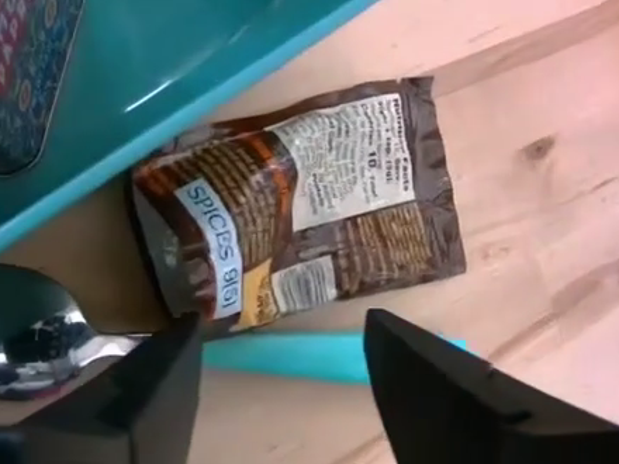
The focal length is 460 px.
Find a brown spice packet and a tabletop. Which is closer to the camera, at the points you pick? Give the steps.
Brown spice packet: pixel (298, 203), depth ≈ 14.0 cm
Tabletop: pixel (578, 159), depth ≈ 20.0 cm
Compare the depths: 14.0 < 20.0
Closer to the camera: brown spice packet
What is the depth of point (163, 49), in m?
0.144
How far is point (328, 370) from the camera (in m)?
0.149
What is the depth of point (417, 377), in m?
0.079
